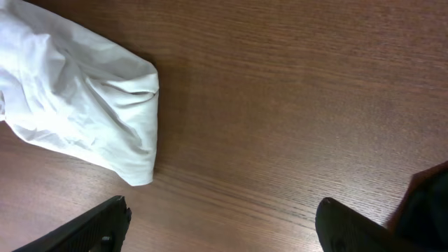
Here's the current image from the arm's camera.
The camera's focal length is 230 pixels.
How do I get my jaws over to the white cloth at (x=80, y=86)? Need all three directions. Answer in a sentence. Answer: The move that takes the tool tip to the white cloth, in its own frame, is 0.154 m left, 0.009 m up and 0.165 m forward.
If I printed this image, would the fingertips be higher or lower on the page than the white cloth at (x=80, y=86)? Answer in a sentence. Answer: The fingertips are lower in the image.
